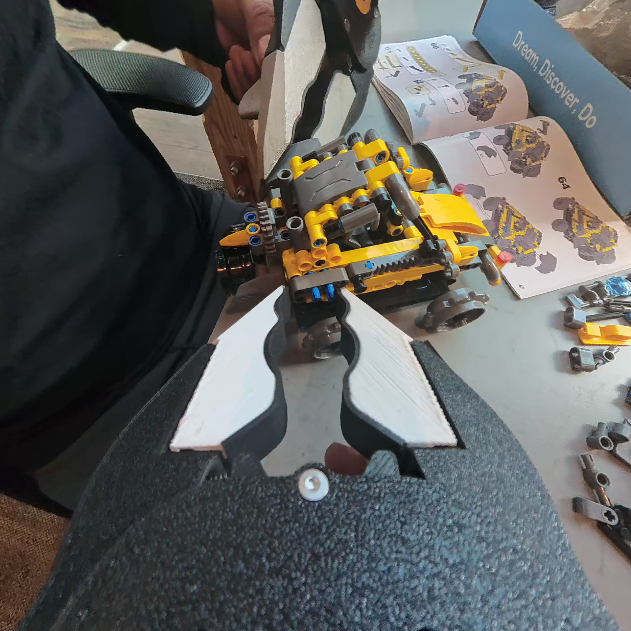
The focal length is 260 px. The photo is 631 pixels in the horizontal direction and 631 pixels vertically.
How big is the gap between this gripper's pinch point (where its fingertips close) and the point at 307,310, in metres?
0.01

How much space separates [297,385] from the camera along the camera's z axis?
0.561 feet

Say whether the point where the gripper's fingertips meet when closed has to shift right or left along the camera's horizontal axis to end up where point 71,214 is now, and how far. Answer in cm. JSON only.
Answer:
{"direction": "left", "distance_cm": 17.7}

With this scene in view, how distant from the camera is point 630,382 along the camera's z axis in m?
0.17

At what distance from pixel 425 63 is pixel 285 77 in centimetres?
28.1

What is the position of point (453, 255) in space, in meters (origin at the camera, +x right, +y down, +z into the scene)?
(0.074, -0.032, 0.142)

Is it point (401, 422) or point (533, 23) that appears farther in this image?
point (533, 23)

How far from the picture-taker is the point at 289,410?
16.4 cm

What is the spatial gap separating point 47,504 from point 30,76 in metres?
0.39

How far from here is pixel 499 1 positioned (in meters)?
0.30

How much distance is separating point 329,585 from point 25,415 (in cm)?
29.1

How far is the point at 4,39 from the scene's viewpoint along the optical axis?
0.16 metres

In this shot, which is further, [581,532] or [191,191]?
[191,191]

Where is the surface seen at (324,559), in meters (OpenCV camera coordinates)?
(0.001, 0.039, 0.042)

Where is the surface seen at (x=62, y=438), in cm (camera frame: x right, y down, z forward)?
(-23.2, 11.3, 24.3)

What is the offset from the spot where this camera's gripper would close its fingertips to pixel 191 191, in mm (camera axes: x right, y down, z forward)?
(-172, -159, 216)

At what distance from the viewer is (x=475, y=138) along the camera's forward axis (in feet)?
0.80

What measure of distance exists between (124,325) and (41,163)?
0.13m

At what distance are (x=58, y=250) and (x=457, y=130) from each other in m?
0.36

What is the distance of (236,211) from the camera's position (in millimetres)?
367

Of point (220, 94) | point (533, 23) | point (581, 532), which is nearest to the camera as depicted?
point (581, 532)

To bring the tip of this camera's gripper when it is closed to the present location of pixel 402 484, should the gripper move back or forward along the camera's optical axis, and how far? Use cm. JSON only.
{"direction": "back", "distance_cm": 10.1}

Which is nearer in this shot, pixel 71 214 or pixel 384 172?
pixel 384 172

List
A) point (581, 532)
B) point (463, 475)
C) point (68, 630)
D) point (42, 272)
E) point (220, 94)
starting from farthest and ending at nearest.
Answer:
point (220, 94) → point (42, 272) → point (581, 532) → point (463, 475) → point (68, 630)

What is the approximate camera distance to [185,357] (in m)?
0.28

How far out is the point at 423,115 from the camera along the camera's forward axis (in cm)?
26.1

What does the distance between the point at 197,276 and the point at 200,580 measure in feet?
1.00
